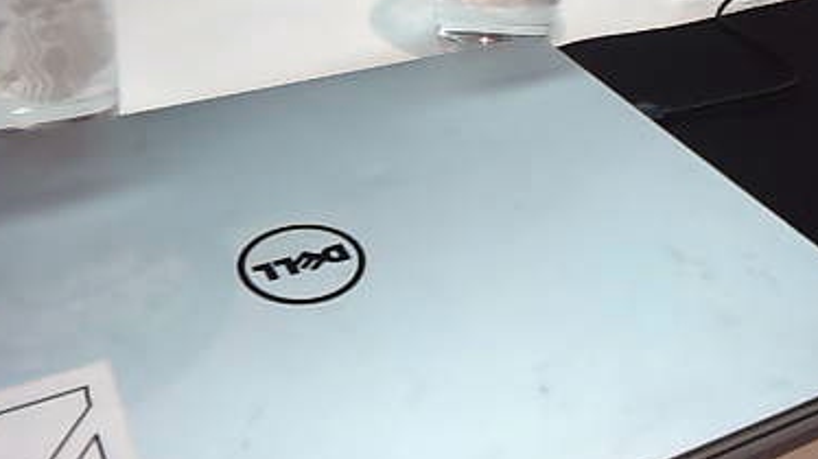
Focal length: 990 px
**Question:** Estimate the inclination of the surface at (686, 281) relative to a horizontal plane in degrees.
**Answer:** 0

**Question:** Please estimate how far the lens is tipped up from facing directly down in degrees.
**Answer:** 53

